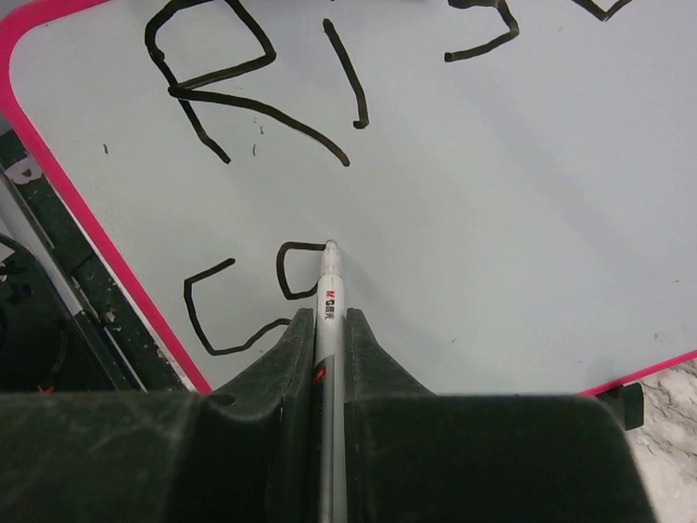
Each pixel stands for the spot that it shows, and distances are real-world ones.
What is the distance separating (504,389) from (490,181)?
0.441 feet

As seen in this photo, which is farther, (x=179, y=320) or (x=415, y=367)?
(x=415, y=367)

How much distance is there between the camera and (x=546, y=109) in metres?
0.17

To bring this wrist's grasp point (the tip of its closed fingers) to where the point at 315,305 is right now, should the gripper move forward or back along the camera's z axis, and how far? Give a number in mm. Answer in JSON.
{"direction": "forward", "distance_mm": 50}

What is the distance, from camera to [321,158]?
16.7 centimetres

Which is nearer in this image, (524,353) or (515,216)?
(515,216)

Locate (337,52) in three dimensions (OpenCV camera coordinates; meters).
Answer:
(-0.005, -0.074, 0.150)

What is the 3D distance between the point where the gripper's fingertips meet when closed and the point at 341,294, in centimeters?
1.1

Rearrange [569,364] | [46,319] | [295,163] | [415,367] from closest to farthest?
1. [295,163]
2. [415,367]
3. [569,364]
4. [46,319]

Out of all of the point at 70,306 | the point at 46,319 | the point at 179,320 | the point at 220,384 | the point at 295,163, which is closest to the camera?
the point at 295,163

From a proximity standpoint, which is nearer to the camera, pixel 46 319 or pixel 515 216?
pixel 515 216

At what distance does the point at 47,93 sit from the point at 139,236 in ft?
0.18

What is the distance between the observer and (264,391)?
81mm

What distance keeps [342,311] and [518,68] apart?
0.12 meters

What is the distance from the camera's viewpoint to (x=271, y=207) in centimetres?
17.2

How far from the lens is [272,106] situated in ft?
0.51

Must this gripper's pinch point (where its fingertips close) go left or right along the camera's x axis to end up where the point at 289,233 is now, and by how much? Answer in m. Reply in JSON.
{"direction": "left", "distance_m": 0.020}

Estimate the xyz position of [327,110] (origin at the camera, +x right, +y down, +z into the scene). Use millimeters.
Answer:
(-9, -57, 158)

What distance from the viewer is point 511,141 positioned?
0.587ft

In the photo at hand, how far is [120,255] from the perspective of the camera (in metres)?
0.17

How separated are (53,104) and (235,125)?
0.06 metres

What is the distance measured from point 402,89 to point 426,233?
6.3cm

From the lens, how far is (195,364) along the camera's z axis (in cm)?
20.1

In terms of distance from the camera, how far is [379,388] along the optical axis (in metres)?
0.08

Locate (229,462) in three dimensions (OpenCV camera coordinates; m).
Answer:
(-0.014, 0.022, 0.048)

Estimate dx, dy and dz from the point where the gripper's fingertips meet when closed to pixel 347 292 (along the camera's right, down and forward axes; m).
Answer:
(0.004, -0.006, 0.050)
